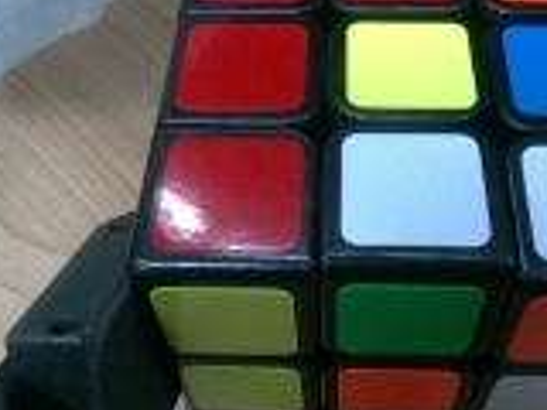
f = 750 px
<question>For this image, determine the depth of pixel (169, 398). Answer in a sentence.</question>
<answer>The distance between the lens and pixel (169, 398) is 87 millimetres.</answer>
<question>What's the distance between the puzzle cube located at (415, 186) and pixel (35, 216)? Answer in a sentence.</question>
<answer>The real-world distance between the puzzle cube located at (415, 186) and pixel (35, 216) is approximately 103 millimetres.</answer>
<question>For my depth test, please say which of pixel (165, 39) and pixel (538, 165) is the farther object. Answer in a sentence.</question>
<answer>Of the pair pixel (165, 39) and pixel (538, 165), the one farther out is pixel (165, 39).</answer>
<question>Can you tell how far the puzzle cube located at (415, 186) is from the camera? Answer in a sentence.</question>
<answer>The puzzle cube located at (415, 186) is at a depth of 68 millimetres.</answer>
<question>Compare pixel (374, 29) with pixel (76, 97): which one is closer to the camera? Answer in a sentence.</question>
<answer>Depth-wise, of pixel (374, 29) and pixel (76, 97), the nearer is pixel (374, 29).</answer>
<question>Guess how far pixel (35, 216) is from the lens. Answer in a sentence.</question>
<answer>From the viewpoint of this photo, pixel (35, 216) is 151 millimetres away.</answer>
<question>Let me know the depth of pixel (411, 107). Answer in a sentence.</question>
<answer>Seen from the camera, pixel (411, 107) lies at a depth of 73 millimetres.</answer>
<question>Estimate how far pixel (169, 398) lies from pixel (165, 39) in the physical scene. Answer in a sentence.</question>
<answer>Taking depth into account, pixel (165, 39) and pixel (169, 398) are 111 millimetres apart.</answer>
